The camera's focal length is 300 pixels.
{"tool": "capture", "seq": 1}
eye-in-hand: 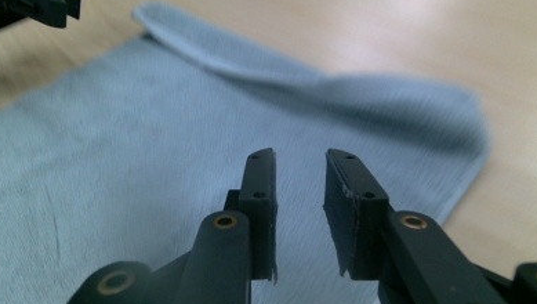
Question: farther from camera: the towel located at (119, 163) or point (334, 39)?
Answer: Point (334, 39)

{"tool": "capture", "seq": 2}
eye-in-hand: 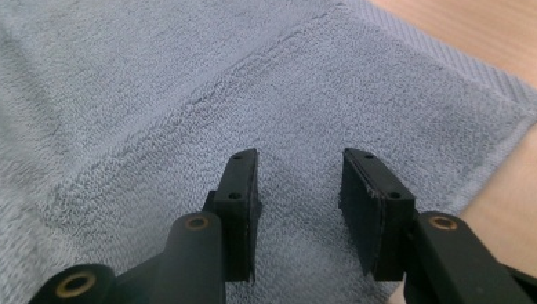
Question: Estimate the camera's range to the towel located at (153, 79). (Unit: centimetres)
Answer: Approximately 16.1 cm

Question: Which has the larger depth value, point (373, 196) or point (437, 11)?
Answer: Point (437, 11)

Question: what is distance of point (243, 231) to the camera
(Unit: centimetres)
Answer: Approximately 7.2 cm

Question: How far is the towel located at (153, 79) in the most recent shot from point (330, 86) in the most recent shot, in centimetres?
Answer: Approximately 9.2 cm

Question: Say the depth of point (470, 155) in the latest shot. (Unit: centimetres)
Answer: Approximately 11.1 cm

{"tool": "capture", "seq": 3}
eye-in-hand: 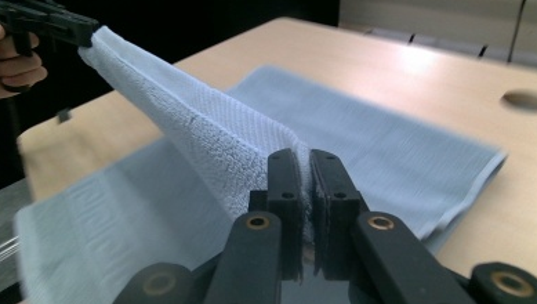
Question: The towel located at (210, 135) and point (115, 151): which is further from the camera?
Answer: Point (115, 151)

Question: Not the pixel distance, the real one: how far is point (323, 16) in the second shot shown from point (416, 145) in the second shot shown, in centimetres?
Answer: Approximately 10.0 cm

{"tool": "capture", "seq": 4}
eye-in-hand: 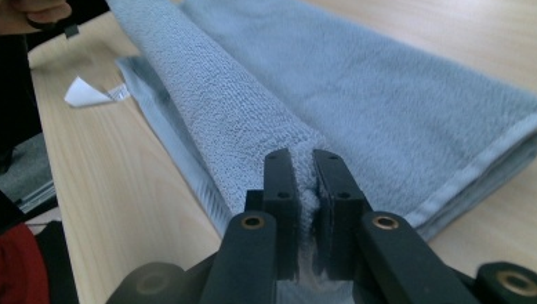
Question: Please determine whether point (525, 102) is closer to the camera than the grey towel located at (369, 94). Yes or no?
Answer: Yes

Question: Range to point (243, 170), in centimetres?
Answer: Approximately 12.8 cm

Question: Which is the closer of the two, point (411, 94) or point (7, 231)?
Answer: Point (411, 94)

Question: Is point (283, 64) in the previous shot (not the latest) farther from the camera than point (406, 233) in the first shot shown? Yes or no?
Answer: Yes

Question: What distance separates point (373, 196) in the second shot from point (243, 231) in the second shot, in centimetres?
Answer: Approximately 3.3 cm

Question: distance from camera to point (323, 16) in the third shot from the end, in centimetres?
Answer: Approximately 17.2 cm

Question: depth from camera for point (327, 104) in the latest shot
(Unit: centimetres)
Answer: Approximately 20.9 cm

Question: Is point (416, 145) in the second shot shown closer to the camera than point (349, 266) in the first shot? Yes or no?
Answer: No

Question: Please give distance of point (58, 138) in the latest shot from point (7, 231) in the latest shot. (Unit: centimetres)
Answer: Approximately 12.6 cm

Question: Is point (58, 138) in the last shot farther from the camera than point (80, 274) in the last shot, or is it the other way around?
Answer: Point (58, 138) in the last shot

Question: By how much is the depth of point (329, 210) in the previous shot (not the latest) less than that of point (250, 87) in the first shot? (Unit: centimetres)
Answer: 20.3 cm

